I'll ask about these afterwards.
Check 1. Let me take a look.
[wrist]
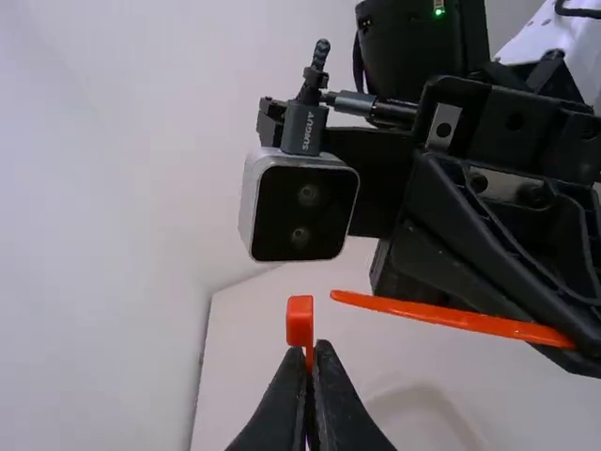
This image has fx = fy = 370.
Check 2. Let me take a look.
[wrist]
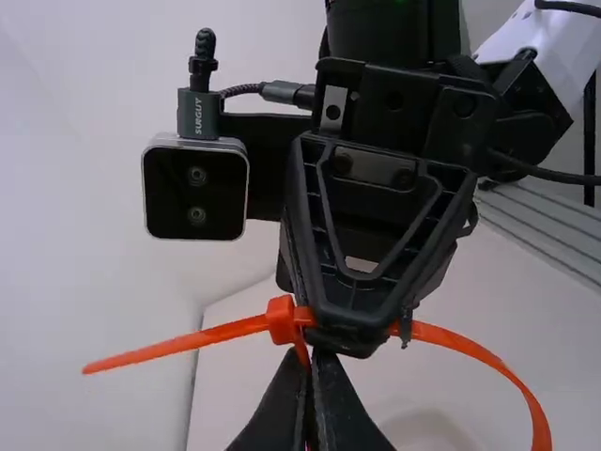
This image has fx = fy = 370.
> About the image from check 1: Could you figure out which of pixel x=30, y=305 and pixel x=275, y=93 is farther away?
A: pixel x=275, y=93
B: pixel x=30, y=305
A
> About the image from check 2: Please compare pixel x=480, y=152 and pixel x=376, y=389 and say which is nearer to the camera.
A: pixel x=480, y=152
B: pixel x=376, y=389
A
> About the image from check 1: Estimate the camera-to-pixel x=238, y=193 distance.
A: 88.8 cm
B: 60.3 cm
A
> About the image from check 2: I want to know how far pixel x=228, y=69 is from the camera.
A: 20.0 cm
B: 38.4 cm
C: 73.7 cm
C
